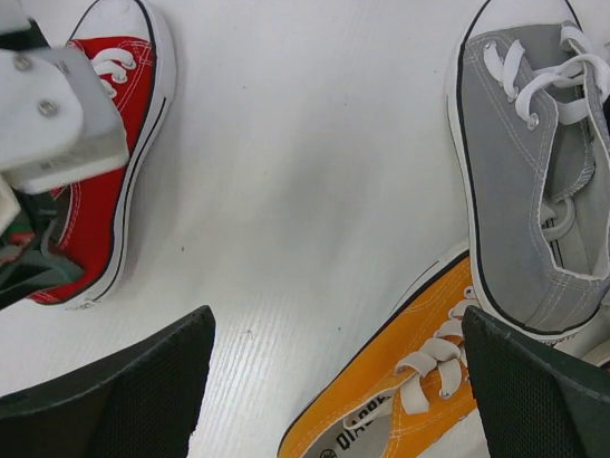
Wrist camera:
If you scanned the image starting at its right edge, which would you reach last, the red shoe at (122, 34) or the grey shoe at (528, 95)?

the red shoe

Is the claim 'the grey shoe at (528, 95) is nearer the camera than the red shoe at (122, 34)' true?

yes

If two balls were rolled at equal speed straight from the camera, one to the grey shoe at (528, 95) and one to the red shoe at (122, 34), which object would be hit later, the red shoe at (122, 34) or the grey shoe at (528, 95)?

the red shoe

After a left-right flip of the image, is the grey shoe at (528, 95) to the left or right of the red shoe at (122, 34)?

left

